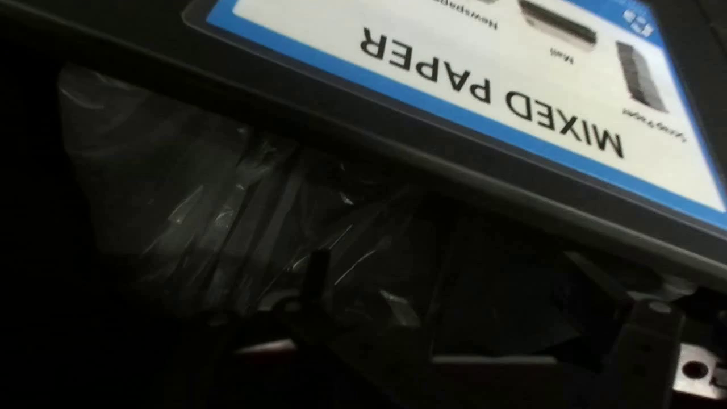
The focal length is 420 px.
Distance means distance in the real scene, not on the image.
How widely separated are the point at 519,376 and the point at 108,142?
242mm

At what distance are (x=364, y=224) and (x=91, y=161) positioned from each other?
36.3cm

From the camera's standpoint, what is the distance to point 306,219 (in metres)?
0.55

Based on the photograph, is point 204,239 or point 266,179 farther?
point 266,179

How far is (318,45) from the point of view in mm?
177

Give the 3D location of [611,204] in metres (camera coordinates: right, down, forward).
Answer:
(0.115, -0.001, 0.195)

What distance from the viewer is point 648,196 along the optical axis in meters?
0.21

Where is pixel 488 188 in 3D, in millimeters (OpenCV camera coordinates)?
(52, -8, 177)

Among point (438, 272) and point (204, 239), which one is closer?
point (204, 239)

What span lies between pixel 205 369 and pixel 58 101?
18.6cm

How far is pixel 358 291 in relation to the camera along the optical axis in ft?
1.75

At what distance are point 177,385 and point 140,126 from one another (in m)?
0.20

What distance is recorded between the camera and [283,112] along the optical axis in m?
0.16

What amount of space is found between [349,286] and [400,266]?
0.08 meters

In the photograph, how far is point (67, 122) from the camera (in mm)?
214

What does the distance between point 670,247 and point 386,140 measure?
14.6 centimetres

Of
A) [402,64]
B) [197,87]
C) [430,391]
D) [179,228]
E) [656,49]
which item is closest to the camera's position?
[430,391]

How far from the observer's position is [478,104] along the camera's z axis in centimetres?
19.5

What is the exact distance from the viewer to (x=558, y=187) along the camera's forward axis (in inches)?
7.42

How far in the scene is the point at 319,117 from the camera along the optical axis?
161 millimetres

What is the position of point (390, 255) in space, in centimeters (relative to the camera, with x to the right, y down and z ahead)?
(3.4, 6.6, 56.2)

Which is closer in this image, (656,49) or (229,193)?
(656,49)

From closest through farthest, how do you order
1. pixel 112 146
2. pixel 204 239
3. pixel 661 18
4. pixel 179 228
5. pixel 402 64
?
pixel 402 64 → pixel 112 146 → pixel 661 18 → pixel 179 228 → pixel 204 239
